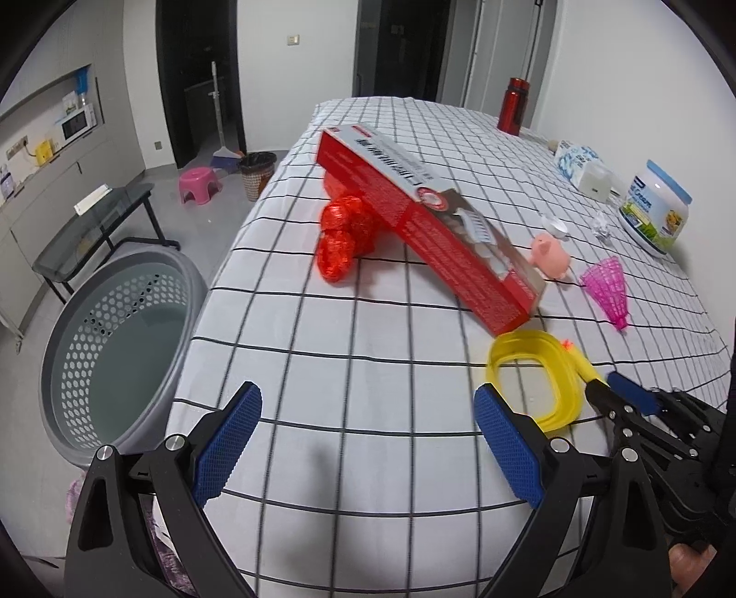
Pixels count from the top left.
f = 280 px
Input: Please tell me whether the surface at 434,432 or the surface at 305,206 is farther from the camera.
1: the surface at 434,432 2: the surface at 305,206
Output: 2
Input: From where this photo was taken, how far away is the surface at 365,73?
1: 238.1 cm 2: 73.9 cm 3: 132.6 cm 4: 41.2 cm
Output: 1
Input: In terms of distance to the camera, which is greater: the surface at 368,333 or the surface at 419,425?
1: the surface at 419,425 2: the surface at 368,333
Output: 2
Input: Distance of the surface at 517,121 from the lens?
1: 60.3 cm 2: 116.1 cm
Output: 1
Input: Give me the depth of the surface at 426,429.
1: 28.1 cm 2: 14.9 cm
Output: 2
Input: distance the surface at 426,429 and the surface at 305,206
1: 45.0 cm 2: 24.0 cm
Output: 2
